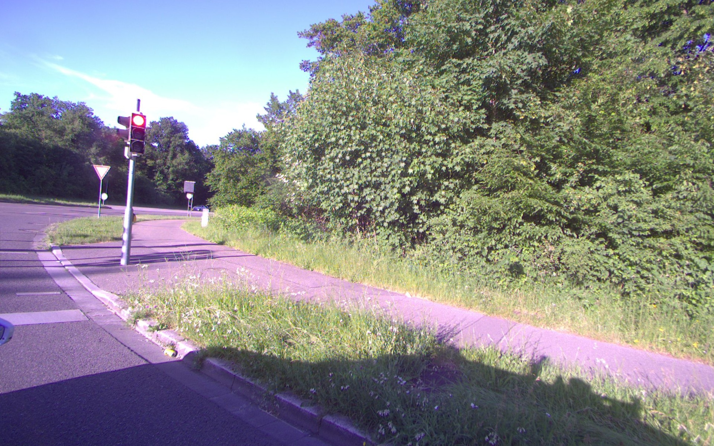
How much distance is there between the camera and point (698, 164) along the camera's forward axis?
7.02 m

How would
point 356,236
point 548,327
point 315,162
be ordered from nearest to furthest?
point 548,327, point 315,162, point 356,236

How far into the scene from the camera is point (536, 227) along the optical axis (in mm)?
8040

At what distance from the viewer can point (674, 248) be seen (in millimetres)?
6484

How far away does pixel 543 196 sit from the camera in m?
7.79

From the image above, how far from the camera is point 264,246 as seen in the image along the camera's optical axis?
1181 cm

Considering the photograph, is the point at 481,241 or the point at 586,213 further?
the point at 481,241

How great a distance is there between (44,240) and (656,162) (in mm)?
15010

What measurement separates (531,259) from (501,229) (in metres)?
1.24

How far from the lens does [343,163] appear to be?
11.1 metres

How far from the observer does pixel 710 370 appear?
15.9 ft

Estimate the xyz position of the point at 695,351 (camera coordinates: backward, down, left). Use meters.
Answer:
(-5.36, 1.66, -4.93)

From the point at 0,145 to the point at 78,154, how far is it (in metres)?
13.3

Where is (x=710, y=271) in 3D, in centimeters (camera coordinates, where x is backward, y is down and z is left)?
(-657, 66, -630)

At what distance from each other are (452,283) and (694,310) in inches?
160

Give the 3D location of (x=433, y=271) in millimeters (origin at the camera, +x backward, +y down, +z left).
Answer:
(-8862, 902, -1798)

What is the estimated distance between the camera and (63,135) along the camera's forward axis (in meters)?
62.3

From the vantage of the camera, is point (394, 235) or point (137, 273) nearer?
point (137, 273)

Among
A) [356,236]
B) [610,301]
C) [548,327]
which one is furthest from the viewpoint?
[356,236]

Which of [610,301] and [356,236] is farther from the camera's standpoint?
[356,236]

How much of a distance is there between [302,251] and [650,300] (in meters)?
7.86

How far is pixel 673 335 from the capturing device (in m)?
5.89

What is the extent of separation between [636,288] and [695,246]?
1567 millimetres
